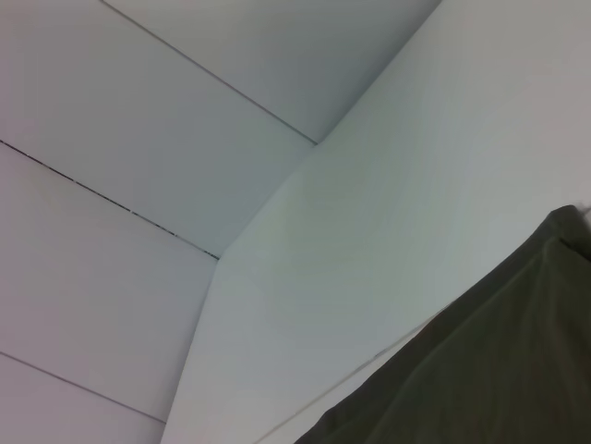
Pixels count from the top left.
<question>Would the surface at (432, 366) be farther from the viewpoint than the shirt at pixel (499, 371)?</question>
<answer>yes</answer>
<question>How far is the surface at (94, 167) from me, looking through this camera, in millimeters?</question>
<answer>1118 mm, roughly.</answer>
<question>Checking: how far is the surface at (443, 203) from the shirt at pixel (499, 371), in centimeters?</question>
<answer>It's about 21.2 cm.</answer>
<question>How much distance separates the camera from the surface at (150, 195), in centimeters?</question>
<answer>Its depth is about 115.8 cm.</answer>
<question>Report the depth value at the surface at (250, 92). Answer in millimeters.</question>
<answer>About 1006 mm from the camera.</answer>
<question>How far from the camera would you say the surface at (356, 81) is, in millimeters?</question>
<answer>That's 980 mm.</answer>
